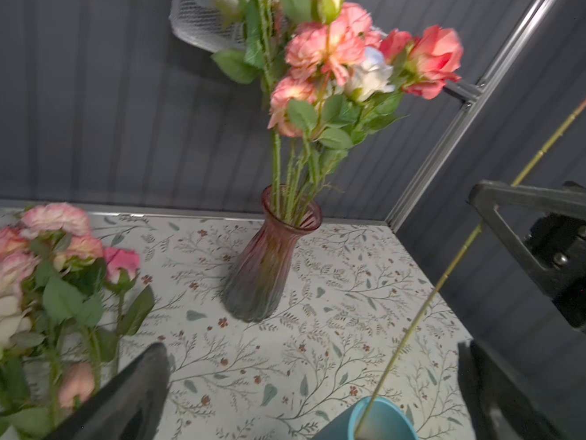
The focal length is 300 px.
### am i left of the teal-blue cup-shaped vase
yes

### Depth of the teal-blue cup-shaped vase from the viewer? Measure in inches.
roughly 10.5 inches

